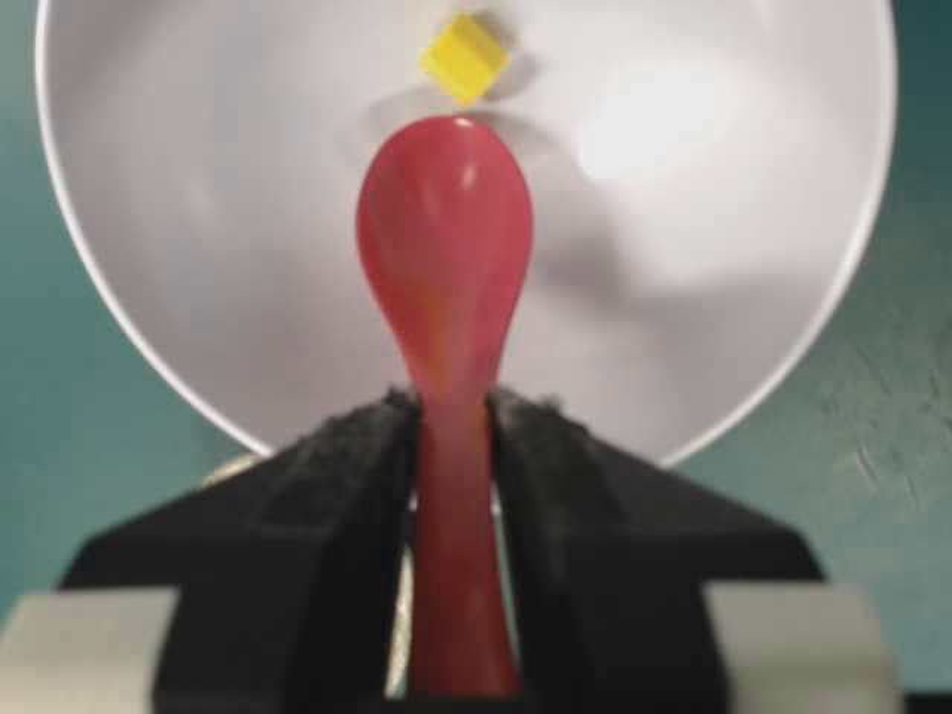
How wide should I open the fingers to get around the block? ~1.6 centimetres
Estimate the distance between the camera and the bowl. ~21.4 centimetres
